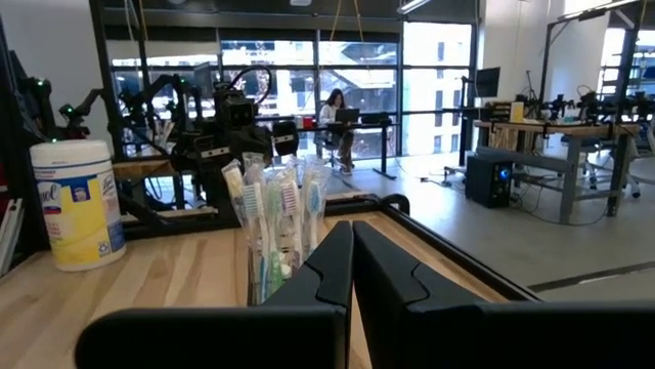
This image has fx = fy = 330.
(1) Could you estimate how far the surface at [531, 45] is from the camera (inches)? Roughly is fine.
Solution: 191 inches
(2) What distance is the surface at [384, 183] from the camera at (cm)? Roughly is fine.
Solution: 402 centimeters
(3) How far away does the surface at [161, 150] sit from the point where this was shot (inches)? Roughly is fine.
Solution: 67 inches
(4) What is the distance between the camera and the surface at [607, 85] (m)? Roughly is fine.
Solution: 3.71 meters
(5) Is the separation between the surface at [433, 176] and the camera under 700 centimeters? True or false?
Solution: True
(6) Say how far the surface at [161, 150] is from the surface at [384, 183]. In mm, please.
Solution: 2795 millimeters
